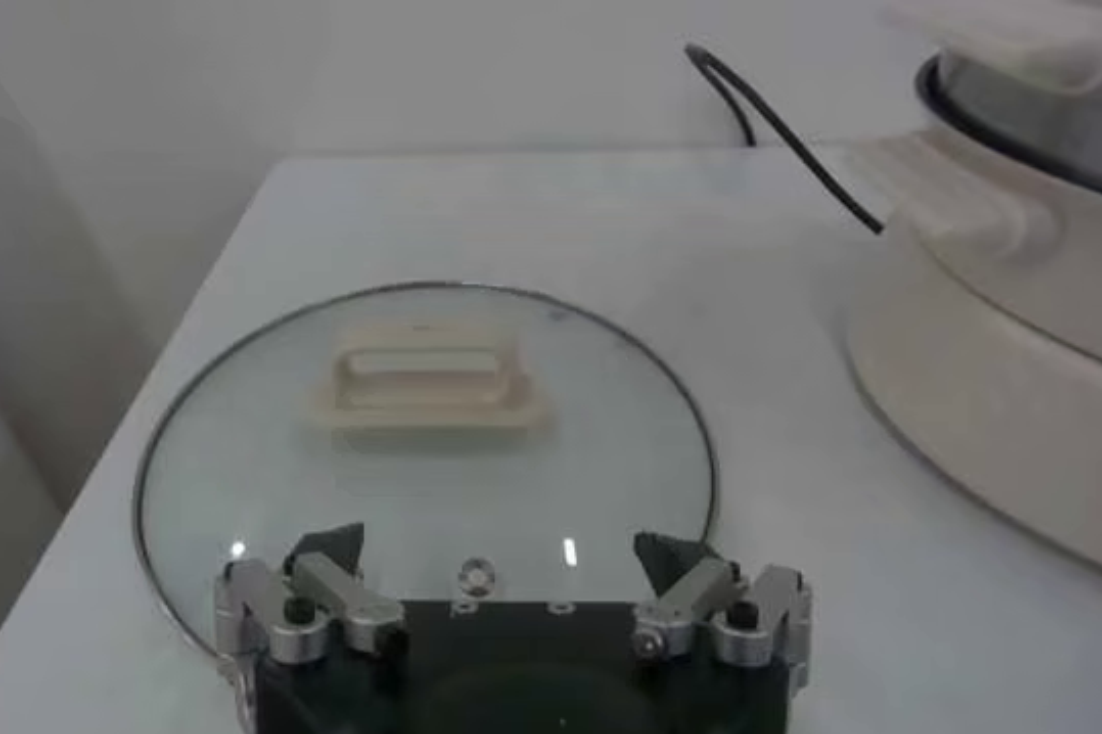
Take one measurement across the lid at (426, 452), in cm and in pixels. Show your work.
Actual span ≈ 27.1 cm
Edges: (138, 485), (701, 421)
Span in the image = √((701 - 138)² + (485 - 421)²) = 567 px
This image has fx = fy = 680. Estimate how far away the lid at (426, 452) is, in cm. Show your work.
Distance = focal length · actual span / span in the image = 680 · 27.1 / 567 = 32.5 cm
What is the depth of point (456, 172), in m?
0.58
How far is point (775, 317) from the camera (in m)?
0.40
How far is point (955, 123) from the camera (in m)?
0.26
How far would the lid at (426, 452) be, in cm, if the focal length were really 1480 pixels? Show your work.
Distance = focal length · actual span / span in the image = 1480 · 27.1 / 567 = 70.7 cm
